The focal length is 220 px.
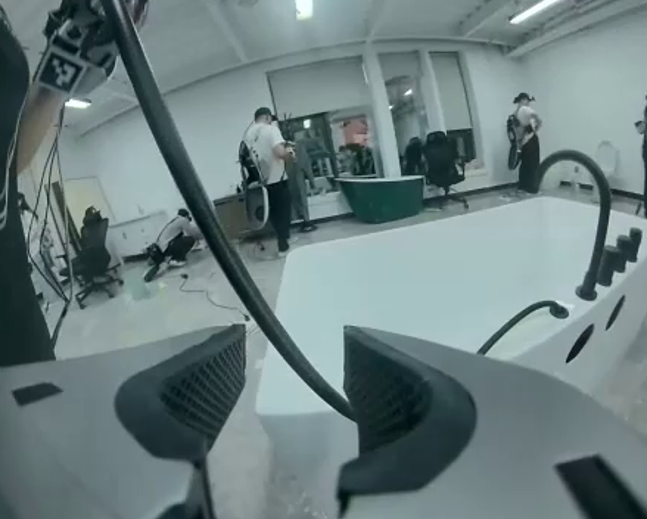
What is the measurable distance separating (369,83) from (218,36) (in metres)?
2.147

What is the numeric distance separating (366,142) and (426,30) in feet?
6.546

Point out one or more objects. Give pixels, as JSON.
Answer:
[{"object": "hose", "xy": [215, 233]}]

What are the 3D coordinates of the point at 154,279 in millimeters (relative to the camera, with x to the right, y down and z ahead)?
(-1954, 307, 2202)

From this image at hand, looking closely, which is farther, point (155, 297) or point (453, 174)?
point (453, 174)

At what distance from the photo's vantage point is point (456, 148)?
2.809 meters

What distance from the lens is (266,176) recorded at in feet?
7.173

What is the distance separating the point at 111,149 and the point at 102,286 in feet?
7.728

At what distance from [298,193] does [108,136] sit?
3.433 m

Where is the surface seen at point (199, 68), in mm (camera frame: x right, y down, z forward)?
(-1682, -2589, 2070)

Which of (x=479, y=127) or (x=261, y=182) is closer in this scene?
(x=261, y=182)

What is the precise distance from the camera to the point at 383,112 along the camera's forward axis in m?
2.760

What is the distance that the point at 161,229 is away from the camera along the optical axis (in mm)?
2794

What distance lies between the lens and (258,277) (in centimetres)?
218.6

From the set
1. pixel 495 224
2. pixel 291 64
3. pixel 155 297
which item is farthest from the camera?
pixel 291 64

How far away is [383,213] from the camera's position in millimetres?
2782

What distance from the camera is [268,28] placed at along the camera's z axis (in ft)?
5.479

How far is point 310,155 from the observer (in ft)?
9.879
